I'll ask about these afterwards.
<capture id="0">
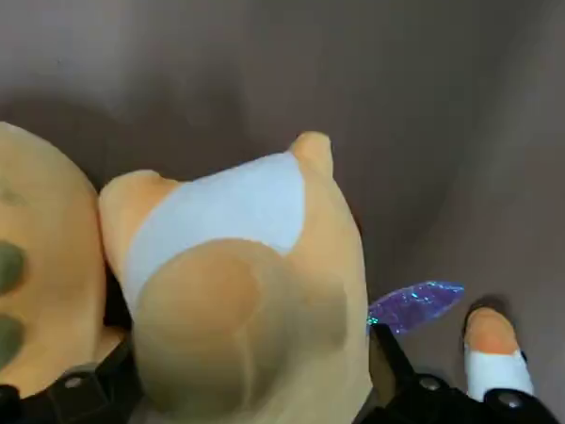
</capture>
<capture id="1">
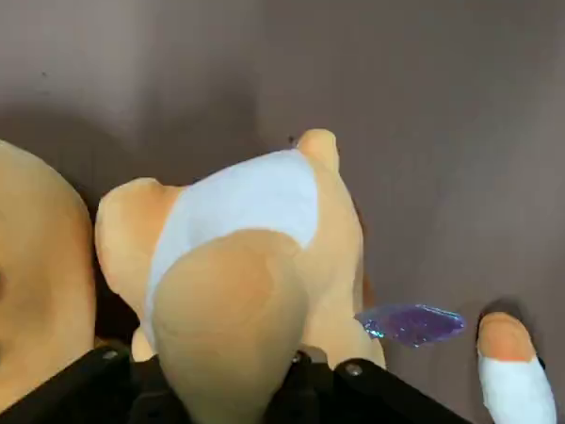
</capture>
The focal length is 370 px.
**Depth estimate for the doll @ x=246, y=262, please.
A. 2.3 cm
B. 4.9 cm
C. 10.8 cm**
C

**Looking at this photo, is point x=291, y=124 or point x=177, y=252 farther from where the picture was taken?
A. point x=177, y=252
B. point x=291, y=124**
B

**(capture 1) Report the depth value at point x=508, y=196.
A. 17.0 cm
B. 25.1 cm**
B

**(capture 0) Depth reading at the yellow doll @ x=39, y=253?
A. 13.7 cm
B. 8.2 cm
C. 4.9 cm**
A

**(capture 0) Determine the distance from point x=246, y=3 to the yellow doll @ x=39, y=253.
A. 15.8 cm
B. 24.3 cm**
A

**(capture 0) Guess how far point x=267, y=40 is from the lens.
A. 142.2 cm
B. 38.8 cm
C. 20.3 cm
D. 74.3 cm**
C

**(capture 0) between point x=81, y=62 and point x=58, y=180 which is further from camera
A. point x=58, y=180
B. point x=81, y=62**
B

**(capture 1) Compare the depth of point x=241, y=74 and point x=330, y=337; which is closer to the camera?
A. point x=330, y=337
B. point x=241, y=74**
A

